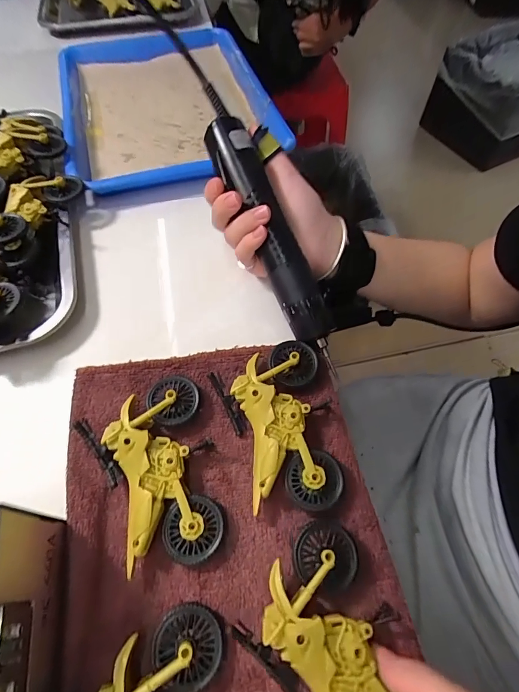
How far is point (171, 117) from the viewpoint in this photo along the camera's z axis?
0.472 m

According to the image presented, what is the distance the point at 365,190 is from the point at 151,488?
1090 mm

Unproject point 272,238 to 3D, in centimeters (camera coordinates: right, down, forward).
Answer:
(1.0, -8.4, 29.2)

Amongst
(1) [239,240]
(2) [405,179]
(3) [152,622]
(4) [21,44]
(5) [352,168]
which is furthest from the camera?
(2) [405,179]

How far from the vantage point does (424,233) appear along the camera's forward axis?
183.4 cm

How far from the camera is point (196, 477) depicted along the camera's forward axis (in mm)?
251

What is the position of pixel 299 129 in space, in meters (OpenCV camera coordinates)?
(0.183, -0.999, 1.715)

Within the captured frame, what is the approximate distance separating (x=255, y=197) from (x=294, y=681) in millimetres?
308

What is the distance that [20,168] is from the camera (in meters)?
0.364

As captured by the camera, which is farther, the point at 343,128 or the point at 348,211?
the point at 343,128

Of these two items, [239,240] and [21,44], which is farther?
[21,44]

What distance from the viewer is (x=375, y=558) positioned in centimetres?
22.6

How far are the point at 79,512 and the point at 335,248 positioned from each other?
0.902ft

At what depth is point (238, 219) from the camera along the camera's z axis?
29.1 cm

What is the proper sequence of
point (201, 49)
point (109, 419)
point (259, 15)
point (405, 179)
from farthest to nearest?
point (405, 179), point (259, 15), point (201, 49), point (109, 419)

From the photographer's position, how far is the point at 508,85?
1.376 meters

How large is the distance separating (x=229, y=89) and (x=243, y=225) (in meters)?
0.352

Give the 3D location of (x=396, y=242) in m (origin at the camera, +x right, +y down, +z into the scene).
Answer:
(0.137, -0.104, 0.374)

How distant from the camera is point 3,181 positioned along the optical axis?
34.4cm

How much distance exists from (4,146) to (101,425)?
307 millimetres

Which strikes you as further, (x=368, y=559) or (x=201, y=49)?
(x=201, y=49)

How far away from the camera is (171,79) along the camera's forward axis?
0.499 meters

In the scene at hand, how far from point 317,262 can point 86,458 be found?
0.234 m
